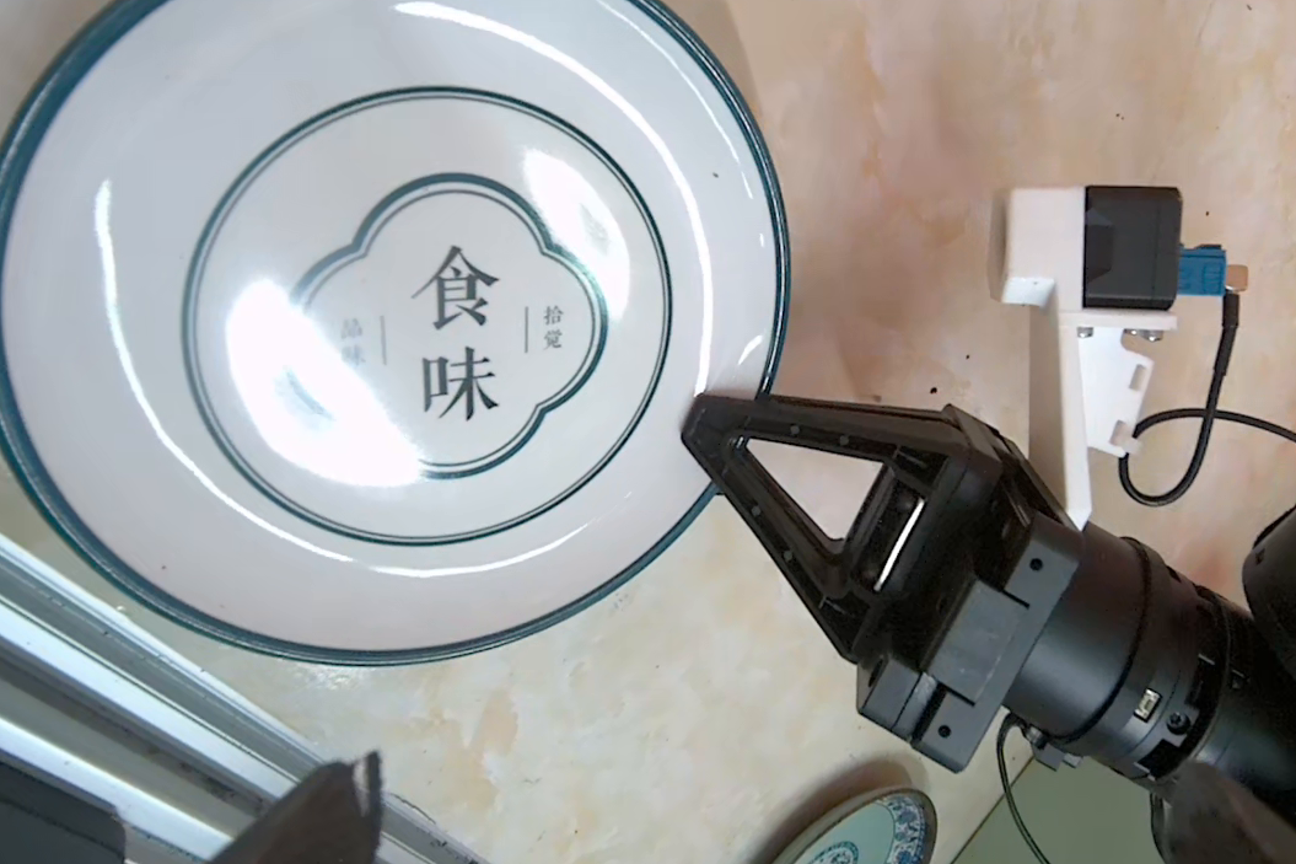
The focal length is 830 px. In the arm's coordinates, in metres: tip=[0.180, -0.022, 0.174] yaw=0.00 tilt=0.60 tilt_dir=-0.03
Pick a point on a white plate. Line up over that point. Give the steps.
White plate: at (378, 245)
Where the gripper would land: (422, 294)
Error right in the picture ~ -0.007 m
Error up in the picture ~ 0.013 m
Picture right, in the arm's axes = (cos(yaw), sin(yaw)) = (cos(0.00), sin(0.00)) = (1.000, 0.000)
Picture up, in the arm's axes = (-sin(yaw), cos(yaw)) = (0.000, 1.000)
Move = error right * picture right + error up * picture up = -0.007 * (1.000, 0.000) + 0.013 * (0.000, 1.000) = (-0.007, 0.013) m
New position = tip + move = (0.180, -0.022) + (-0.007, 0.013) = (0.173, -0.009) m
Distance to move = sqrt((-0.007)**2 + 0.013**2) = 0.015 m
Lined up to begin with (within 0.02 m)? 0.015 < 0.02, so yes
